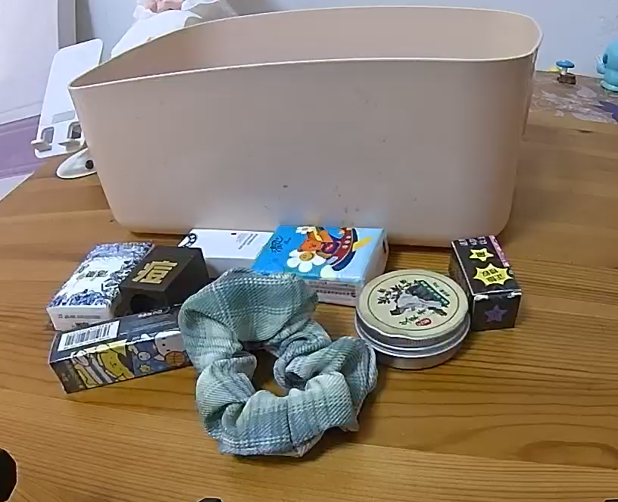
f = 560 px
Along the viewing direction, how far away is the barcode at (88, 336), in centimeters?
27.1 cm
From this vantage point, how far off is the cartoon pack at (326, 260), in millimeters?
296 mm
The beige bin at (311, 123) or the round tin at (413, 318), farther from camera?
The beige bin
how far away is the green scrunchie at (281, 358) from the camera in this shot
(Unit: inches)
9.5 in
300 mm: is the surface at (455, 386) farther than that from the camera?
No
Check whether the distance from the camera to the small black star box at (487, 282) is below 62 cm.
Yes
